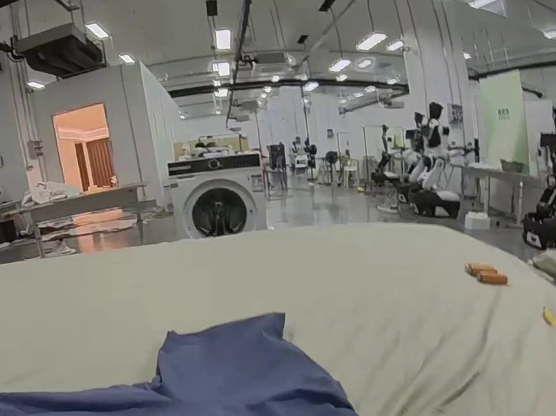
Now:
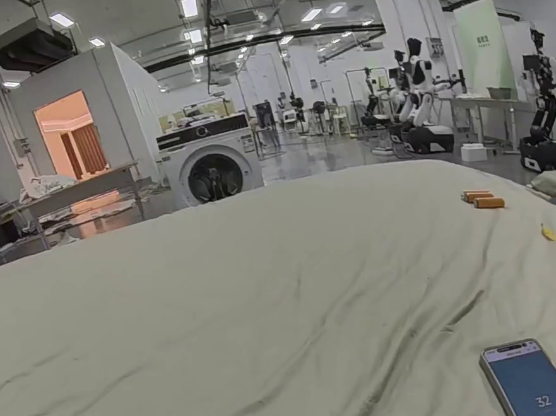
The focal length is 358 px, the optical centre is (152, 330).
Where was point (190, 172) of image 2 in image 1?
[195, 202]
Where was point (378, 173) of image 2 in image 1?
[384, 232]
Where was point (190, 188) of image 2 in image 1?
[193, 218]
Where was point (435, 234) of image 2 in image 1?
[436, 305]
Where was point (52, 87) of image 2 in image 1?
[75, 95]
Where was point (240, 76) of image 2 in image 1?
[260, 115]
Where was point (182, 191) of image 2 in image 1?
[184, 220]
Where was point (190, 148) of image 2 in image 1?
[200, 179]
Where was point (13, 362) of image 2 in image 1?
out of view
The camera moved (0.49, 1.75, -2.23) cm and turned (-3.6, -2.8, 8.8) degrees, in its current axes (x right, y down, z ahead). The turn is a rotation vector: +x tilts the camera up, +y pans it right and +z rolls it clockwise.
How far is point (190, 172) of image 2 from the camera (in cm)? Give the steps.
In image 1: (195, 202)
Lens distortion: too large to triangulate
Depth by eye ≈ 215.6 cm
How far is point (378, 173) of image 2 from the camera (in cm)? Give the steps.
In image 1: (384, 232)
Lens distortion: too large to triangulate
Depth by eye ≈ 88.5 cm
